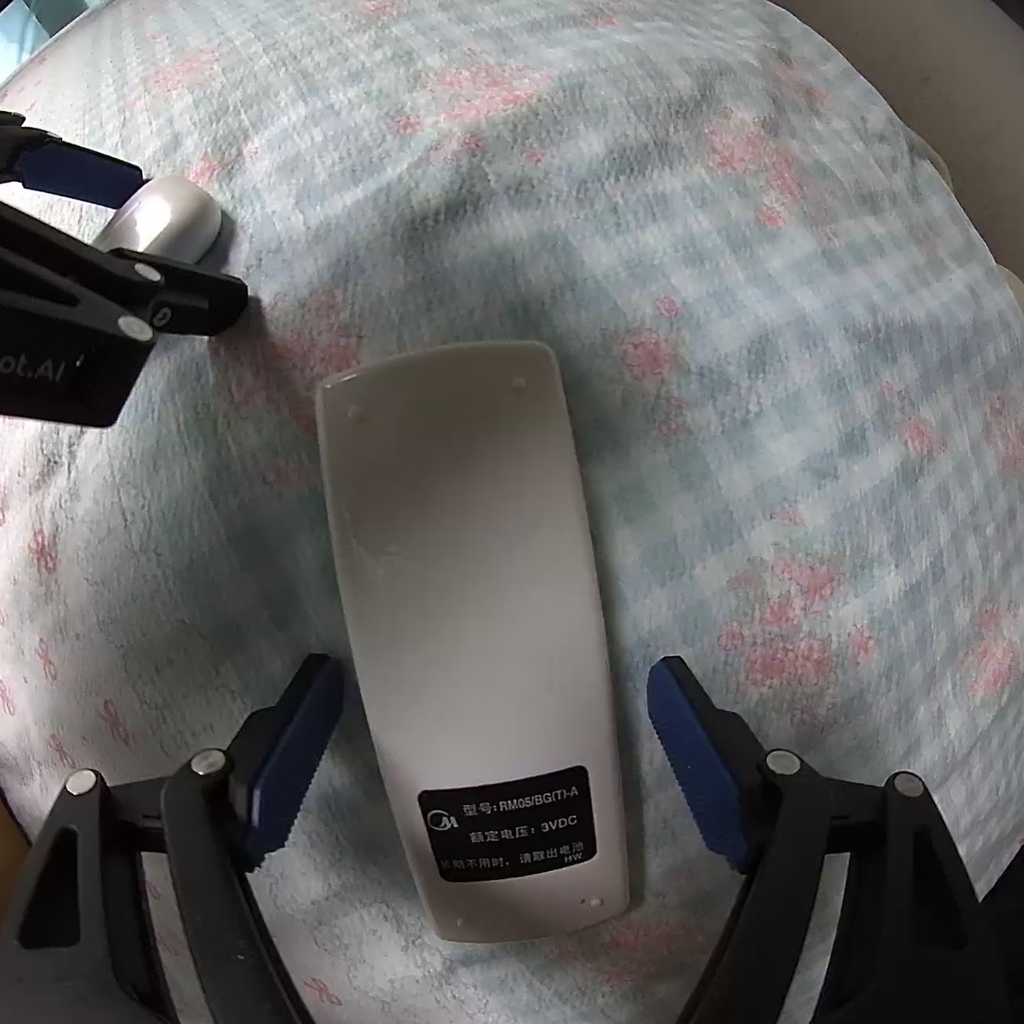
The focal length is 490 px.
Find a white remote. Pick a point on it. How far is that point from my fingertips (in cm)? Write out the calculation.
Where the fingertips would meet: at (497, 665), depth ≈ 12.9 cm
White remote: at (453, 485), depth ≈ 10.6 cm
Forward = object depth - fingertip depth = 10.6 - 12.9 = -2.3 cm
Right of the fingertips ≈ -1.0 cm
Down from the fingertips ≈ -4.7 cm
Distance = √(forward² + right² + down²) = √((-2.3)² + (-1.0)² + (-4.7)²) = 5.3 cm
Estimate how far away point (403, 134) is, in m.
0.116
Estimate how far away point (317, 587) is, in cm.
11.6
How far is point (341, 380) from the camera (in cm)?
10.6
